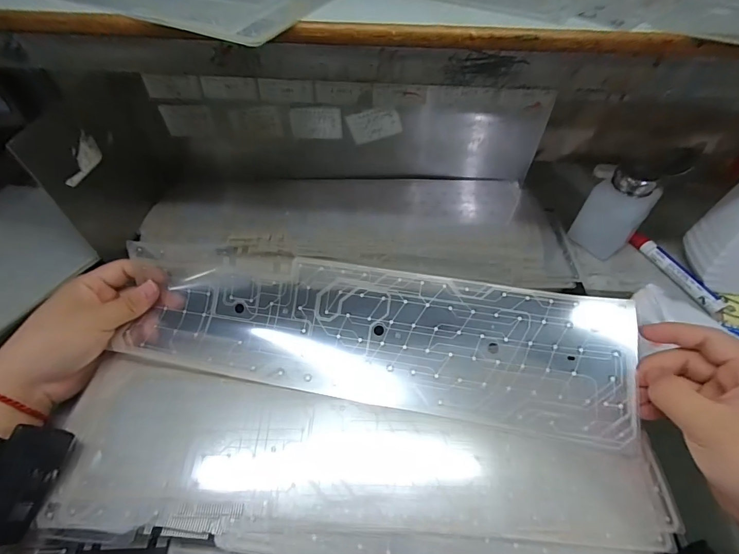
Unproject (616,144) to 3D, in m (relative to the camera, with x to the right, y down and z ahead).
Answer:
(0.376, -0.202, 0.590)

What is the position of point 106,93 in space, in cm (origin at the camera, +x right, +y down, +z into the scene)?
(-27.5, -19.2, 40.6)

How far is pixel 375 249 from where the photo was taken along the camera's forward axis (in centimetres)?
43.0

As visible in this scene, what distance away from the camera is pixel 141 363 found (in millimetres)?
332

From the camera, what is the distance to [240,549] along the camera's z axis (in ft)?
0.840

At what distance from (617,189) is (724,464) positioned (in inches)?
10.76

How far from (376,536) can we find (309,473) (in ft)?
0.199

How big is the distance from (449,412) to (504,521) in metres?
0.077

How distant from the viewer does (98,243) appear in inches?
15.74

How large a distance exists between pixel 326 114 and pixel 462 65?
237mm

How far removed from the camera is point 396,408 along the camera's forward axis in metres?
0.302

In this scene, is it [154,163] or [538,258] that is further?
[154,163]

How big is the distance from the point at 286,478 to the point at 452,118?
1.324 feet

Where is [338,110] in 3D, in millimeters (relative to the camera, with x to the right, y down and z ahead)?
(-35, -192, 448)

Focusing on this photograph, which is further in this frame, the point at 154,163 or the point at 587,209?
the point at 154,163

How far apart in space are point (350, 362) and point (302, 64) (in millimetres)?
224

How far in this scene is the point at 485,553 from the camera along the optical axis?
0.253 meters

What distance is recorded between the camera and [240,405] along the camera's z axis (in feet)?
1.011

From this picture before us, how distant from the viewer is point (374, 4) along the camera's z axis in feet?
0.820

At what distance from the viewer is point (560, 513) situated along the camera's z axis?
0.264 meters

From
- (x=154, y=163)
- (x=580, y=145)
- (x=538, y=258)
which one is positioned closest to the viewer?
(x=538, y=258)

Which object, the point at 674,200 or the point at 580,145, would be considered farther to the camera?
the point at 580,145

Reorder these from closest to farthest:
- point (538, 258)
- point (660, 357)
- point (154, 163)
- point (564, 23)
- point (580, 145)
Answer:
point (564, 23) → point (660, 357) → point (538, 258) → point (154, 163) → point (580, 145)
